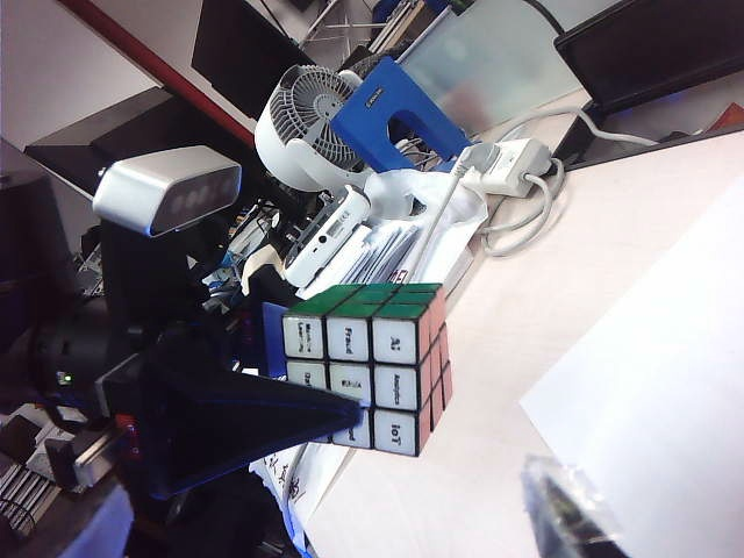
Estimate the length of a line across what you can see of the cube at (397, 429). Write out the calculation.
True span ≈ 2.3 cm
Edges: (373, 429), (429, 429)
Span in the image = 429 − 373 = 56 px
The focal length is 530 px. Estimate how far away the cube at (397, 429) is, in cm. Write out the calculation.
Distance = focal length × true span / span in the image = 530 × 2.3 / 56 = 21.8 cm
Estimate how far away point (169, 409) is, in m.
0.208
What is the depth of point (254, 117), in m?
1.761
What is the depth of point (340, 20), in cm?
365.4
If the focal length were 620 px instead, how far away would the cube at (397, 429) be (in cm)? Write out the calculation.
Distance = focal length × true span / span in the image = 620 × 2.3 / 56 = 25.5 cm
